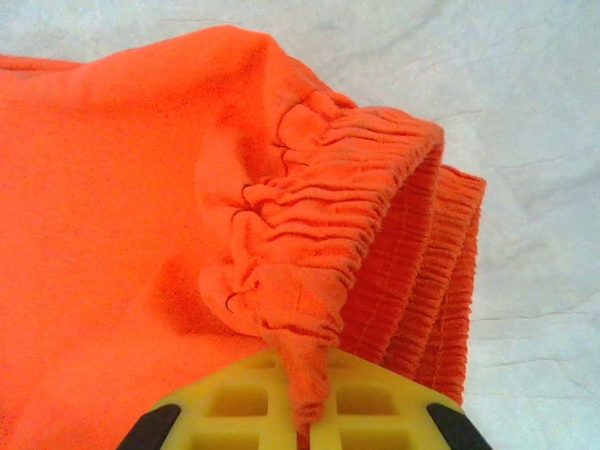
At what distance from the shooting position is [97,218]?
0.703 feet

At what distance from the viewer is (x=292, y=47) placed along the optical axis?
0.221m

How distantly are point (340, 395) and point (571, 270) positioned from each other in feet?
0.630

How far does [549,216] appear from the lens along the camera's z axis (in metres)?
0.200

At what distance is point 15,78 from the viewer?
21.9 cm

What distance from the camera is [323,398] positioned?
6.2 centimetres

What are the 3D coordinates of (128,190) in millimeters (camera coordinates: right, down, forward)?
(-93, -20, 206)

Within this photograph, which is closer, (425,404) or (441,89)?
(425,404)

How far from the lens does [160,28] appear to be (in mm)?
236

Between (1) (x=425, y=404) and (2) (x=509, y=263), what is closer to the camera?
(1) (x=425, y=404)

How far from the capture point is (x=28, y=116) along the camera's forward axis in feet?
0.703

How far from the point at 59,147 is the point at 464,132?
23.2 centimetres

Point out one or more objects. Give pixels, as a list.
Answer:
- ruffled waistband [375, 216]

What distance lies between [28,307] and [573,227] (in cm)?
31.9

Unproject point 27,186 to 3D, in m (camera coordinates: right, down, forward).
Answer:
(-0.162, -0.024, 0.220)

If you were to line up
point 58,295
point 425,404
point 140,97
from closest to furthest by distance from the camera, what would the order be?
point 425,404
point 140,97
point 58,295

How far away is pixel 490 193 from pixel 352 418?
184 millimetres

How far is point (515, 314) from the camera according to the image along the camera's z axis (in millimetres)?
205
